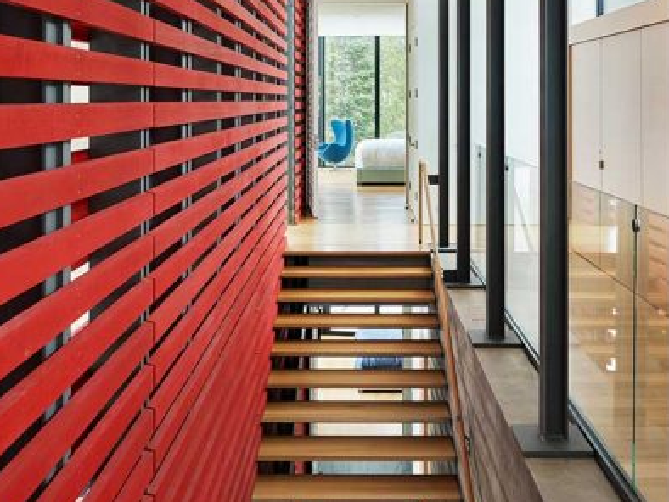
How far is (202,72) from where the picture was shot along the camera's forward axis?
11.3ft

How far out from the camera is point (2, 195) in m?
1.47

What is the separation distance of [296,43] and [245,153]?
5524 millimetres

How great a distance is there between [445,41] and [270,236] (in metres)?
2.76

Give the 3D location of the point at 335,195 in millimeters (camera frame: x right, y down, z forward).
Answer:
(14, -725, 12005)

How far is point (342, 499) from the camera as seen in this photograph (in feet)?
16.8

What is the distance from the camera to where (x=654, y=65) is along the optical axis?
603 cm

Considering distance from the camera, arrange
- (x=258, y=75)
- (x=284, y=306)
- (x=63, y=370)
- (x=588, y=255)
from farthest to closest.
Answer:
(x=284, y=306) → (x=258, y=75) → (x=588, y=255) → (x=63, y=370)

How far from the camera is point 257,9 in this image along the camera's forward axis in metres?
5.30

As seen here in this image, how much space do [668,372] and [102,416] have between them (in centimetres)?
146

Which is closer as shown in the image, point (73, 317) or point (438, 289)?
point (73, 317)

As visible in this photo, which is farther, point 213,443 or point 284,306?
point 284,306

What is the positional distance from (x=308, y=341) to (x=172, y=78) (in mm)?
4140

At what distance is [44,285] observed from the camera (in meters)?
1.75

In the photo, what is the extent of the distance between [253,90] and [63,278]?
3.25 meters

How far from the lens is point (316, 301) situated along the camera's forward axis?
681 centimetres

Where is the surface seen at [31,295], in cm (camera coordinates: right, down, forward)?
(-56, 8, 174)

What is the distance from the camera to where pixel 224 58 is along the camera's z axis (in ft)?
12.9

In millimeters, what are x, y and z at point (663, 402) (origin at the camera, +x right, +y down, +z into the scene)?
(926, 426, 2612)

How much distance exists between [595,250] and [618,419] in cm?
65

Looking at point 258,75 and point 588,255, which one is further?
point 258,75

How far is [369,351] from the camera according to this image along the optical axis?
634cm

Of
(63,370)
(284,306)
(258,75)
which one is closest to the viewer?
(63,370)
